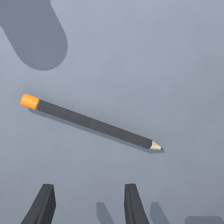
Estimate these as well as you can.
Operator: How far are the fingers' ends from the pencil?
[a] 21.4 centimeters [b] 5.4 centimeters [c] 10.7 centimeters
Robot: b
